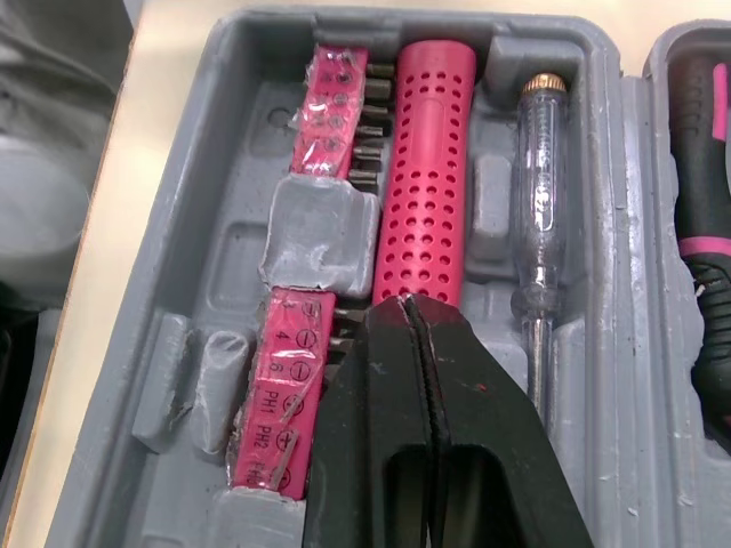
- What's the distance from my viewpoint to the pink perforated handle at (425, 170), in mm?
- That's 109 millimetres.
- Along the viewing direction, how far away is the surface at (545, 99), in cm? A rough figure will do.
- It's about 12 centimetres away.
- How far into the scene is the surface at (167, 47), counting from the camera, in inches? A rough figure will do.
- Approximately 6 inches.
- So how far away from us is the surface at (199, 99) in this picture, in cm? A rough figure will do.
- 12 centimetres, roughly.
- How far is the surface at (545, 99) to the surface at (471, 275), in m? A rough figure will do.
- Estimated: 0.05 metres.
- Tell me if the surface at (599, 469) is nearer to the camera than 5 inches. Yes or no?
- yes
